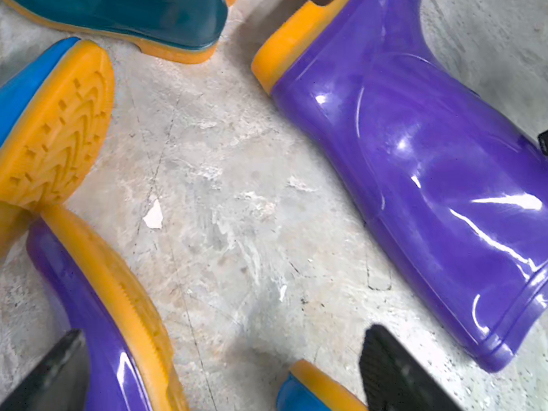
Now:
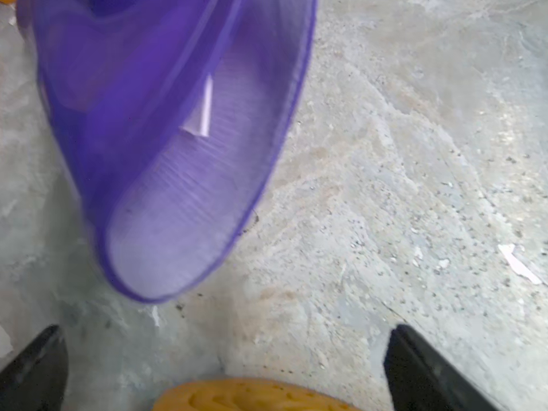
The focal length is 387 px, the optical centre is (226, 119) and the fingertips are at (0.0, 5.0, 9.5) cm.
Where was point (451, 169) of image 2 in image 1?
[537, 366]
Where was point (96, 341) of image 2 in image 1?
[228, 275]
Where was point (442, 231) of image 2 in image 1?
[509, 400]
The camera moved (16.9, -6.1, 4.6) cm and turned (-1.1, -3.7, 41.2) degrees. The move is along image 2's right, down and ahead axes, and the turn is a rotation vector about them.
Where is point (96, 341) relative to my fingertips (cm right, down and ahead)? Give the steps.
In image 1: (228, 275)
Lens distortion: small
Without the rotation = (228, 275) rotated by (1.1, 3.7, -41.2) degrees = (351, 220)
Shift in x = 351 - 96 = 255 px
Pixels from centre = 351 - 226 = 125 px
Depth = (focal length × move right - pixels from centre × move ahead) / shift = (387 × 16.9 - 125 × 4.6) / 255 = (6540.3 - 575) / 255 = 5965.3 / 255 = 23.4 cm
Right of the camera ≈ -7.8 cm
Down from the camera ≈ 12.6 cm
From the fingertips = (right, down, depth) - fingertips = (-7.8, 12.6, 23.4) - (0.0, 5.0, 9.5) = (-7.8, 7.6, 13.9) cm
Between the fingers? no
